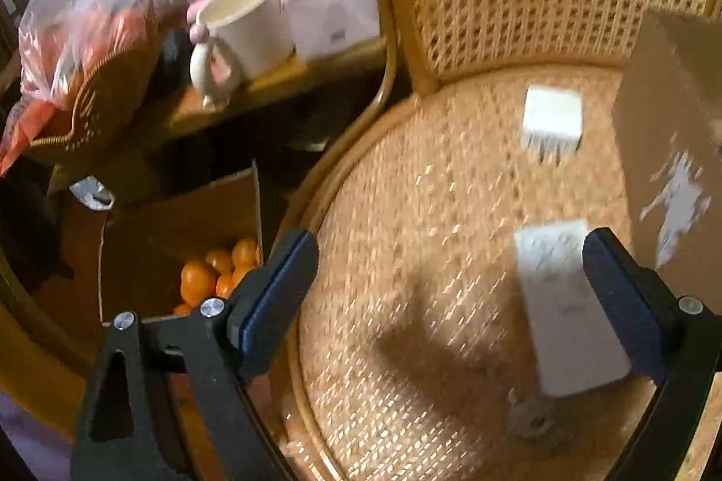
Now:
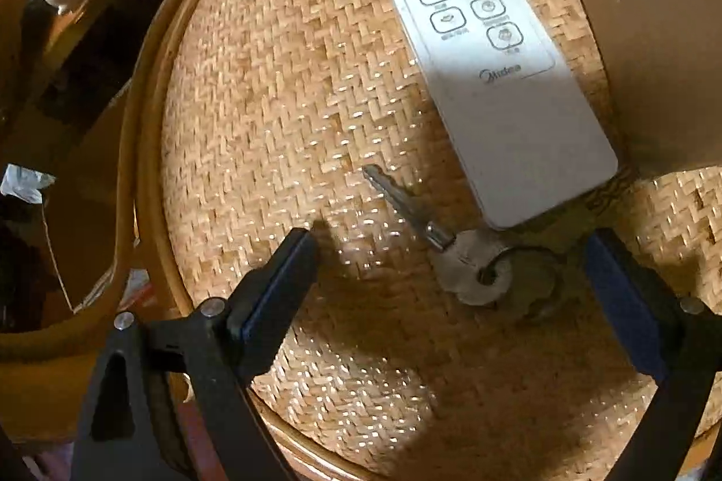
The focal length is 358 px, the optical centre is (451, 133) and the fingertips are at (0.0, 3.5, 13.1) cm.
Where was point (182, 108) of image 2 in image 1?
[333, 259]
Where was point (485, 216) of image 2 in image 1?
[543, 388]
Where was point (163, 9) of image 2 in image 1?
[320, 166]
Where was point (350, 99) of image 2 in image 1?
[472, 301]
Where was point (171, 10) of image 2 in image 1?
[327, 168]
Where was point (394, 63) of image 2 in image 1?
[506, 286]
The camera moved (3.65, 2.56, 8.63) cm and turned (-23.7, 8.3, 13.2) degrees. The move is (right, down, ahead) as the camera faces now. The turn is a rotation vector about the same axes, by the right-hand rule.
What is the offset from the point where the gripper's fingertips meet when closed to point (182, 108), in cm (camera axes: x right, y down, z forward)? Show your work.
In image 1: (333, 259)
Lens distortion: too large to triangulate
Depth by eye ≈ 14.7 cm
Right of the camera ≈ -13.9 cm
Down from the camera ≈ -1.3 cm
Offset = (right, down, depth) - fingertips = (-13.9, -1.3, 14.7) - (0.0, 3.5, 13.1) = (-13.9, -4.8, 1.6) cm
If I closed now, would that point be between the fingertips? no
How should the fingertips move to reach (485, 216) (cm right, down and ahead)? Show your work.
In image 1: (543, 388)
Lens distortion: too large to triangulate
Depth by eye ≈ 11.4 cm
Right of the camera = (x - centre x) * depth / focal length = (485 - 451) * 11.4 / 358 = 1.1 cm
Down from the camera = (y - centre y) * depth / focal length = (216 - 133) * 11.4 / 358 = 2.6 cm
Offset = (right, down, depth) - fingertips = (1.1, 2.6, 11.4) - (0.0, 3.5, 13.1) = (1.1, -0.9, -1.7) cm
If I closed now, would that point be between the fingertips? maybe
